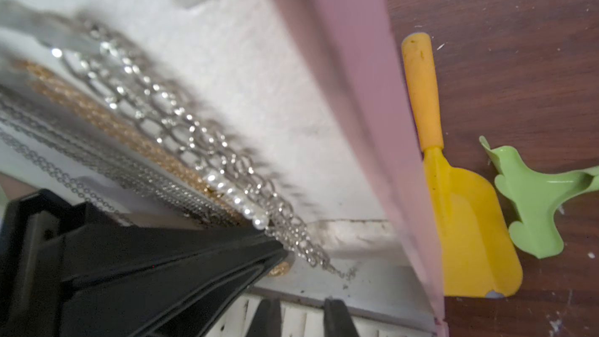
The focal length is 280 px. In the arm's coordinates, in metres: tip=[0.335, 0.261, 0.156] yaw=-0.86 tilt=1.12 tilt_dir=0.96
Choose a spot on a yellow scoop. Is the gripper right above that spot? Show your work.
Yellow scoop: at (480, 260)
Going straight down, the gripper lands at: (381, 331)
Offset right in the picture ≈ 0.071 m
Offset up in the picture ≈ 0.034 m
Picture right, in the arm's axes = (cos(yaw), sin(yaw)) = (cos(-0.86), sin(-0.86)) = (0.652, -0.758)
Picture up, in the arm's axes = (-sin(yaw), cos(yaw)) = (0.758, 0.652)
Move = offset right * picture right + offset up * picture up = 0.071 * (0.652, -0.758) + 0.034 * (0.758, 0.652) = (0.072, -0.032) m
Goal = tip + move = (0.335, 0.261) + (0.072, -0.032) = (0.407, 0.229) m
Length of the move = sqrt(0.072^2 + (-0.032)^2) = 0.079 m
Lined up (within 0.02 m)? 0.079 >= 0.02, so no
